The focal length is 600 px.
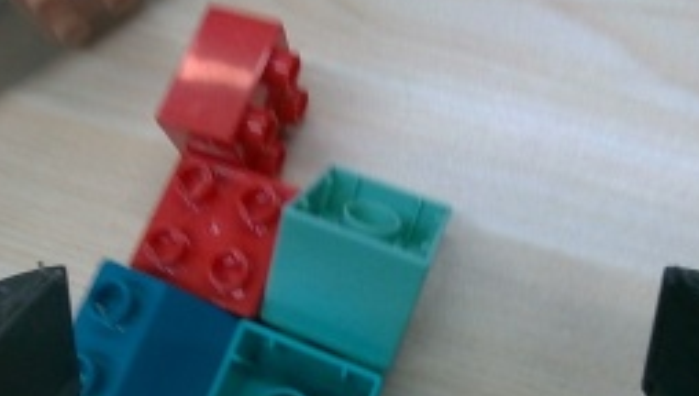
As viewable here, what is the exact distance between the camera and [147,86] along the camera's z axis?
172 millimetres

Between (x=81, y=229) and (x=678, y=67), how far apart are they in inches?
6.46

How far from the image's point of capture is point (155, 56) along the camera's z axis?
0.175 meters

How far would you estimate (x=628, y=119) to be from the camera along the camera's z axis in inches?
6.31

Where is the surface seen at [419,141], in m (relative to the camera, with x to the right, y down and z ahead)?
(0.018, -0.014, 0.161)

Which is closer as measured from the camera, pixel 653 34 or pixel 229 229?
pixel 229 229

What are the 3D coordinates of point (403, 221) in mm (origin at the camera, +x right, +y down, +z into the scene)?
(12, 6, 142)

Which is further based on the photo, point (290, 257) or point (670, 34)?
point (670, 34)

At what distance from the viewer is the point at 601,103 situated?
16.2 cm

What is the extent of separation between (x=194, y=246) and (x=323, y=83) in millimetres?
62

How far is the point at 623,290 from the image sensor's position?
0.145 metres

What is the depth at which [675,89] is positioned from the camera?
163mm

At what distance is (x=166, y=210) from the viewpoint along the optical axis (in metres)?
0.136

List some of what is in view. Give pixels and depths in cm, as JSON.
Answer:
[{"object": "tilted teal block", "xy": [350, 268], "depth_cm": 12.1}, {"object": "dark blue block", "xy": [149, 361], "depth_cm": 11.7}]

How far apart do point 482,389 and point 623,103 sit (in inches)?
3.26

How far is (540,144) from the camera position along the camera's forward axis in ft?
0.522

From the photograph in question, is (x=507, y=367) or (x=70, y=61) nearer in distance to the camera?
(x=507, y=367)

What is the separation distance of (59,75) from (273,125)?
0.264 ft
